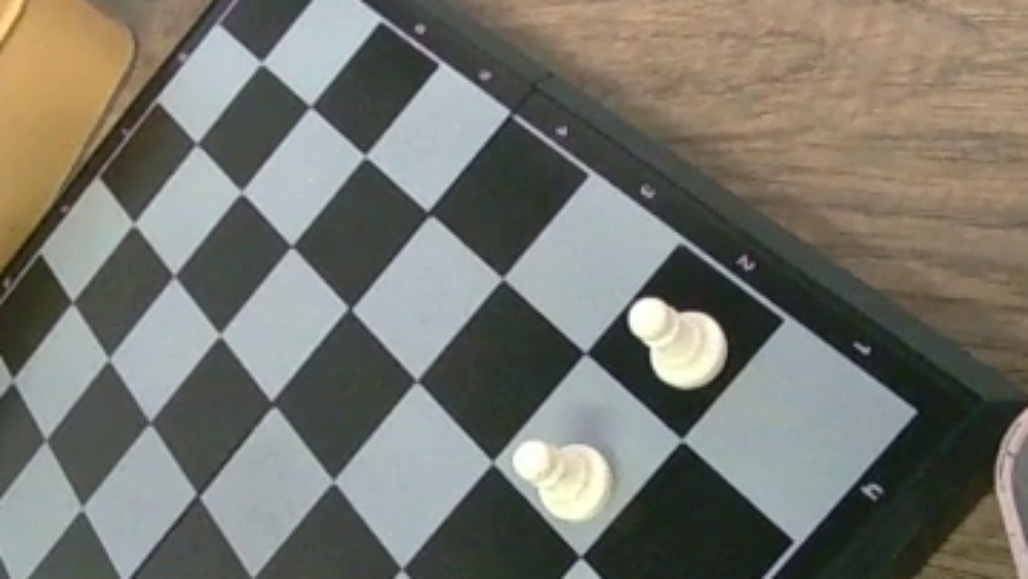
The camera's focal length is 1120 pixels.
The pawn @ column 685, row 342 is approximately 15 mm in width.
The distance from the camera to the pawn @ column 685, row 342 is 221 mm.
